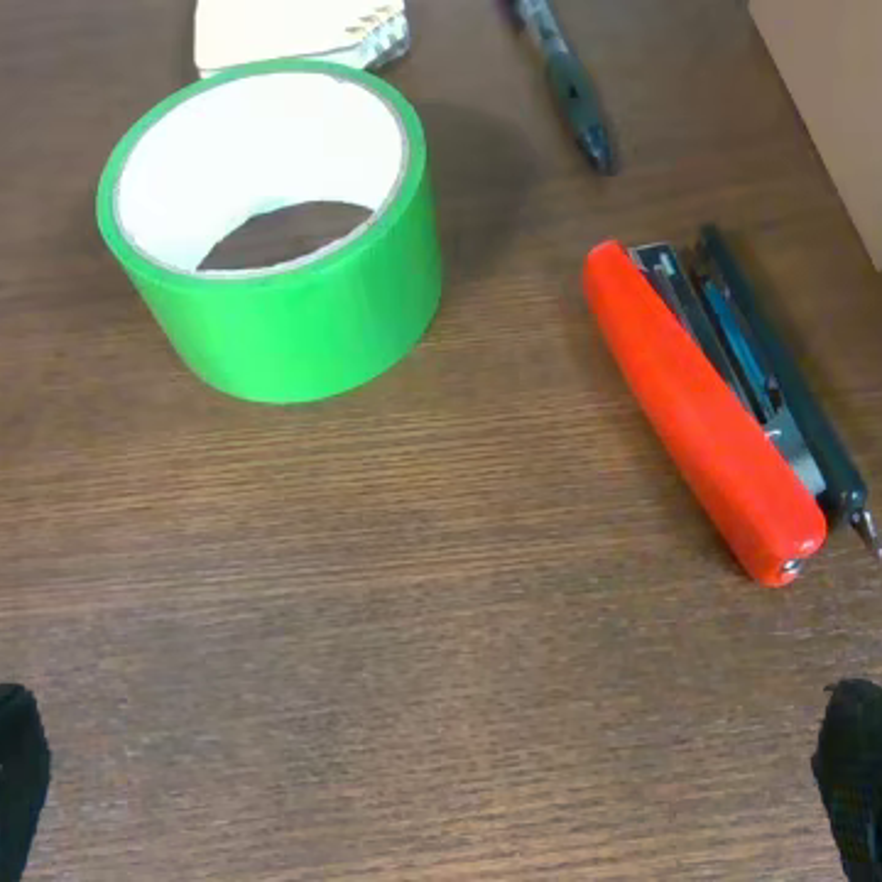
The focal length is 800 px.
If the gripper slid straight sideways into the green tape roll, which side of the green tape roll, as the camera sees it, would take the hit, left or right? right
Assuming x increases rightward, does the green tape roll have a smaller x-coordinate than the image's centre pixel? yes
